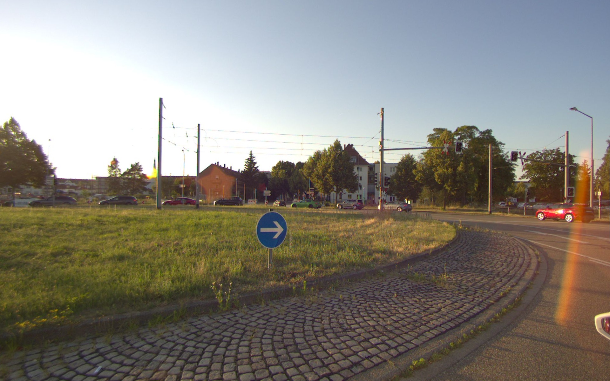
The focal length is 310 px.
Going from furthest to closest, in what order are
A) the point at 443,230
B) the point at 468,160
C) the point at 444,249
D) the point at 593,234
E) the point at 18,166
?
the point at 18,166
the point at 468,160
the point at 593,234
the point at 443,230
the point at 444,249

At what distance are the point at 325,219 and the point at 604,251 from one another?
32.4 feet

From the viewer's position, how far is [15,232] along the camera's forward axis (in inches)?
326

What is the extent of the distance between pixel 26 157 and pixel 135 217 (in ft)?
198

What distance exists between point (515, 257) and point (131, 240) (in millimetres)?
9119

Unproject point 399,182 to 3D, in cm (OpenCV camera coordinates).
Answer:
(1814, -190, 6138)

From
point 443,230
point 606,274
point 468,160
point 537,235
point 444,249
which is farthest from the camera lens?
point 468,160

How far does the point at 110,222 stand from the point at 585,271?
13.3 m

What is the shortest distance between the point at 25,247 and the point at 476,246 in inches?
425

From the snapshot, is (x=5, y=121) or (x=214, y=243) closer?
(x=214, y=243)

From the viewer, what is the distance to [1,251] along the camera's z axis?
587cm

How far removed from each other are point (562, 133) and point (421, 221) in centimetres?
2743

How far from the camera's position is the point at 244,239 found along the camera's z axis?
7836mm

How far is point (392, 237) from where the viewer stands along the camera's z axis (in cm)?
926

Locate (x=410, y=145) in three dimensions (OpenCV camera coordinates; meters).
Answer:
(8.84, -3.88, 26.97)

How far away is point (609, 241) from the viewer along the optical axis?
11472 millimetres

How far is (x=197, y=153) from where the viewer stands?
33.3 metres

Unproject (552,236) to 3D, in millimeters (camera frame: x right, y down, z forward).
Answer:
(9910, 1699, 12643)

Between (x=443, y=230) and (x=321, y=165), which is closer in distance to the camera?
(x=443, y=230)

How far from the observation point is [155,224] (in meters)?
10.3

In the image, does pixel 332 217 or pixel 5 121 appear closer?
pixel 332 217

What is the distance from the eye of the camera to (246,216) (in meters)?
15.0

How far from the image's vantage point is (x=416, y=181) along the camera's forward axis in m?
58.7
